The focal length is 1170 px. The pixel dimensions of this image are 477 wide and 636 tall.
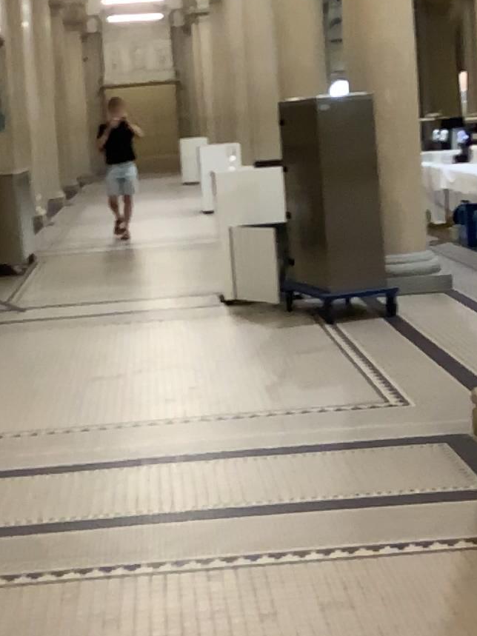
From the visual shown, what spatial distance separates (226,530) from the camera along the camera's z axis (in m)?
4.08

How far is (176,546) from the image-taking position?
3.96 metres

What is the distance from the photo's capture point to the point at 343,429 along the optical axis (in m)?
5.04

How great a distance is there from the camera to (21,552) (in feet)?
13.1
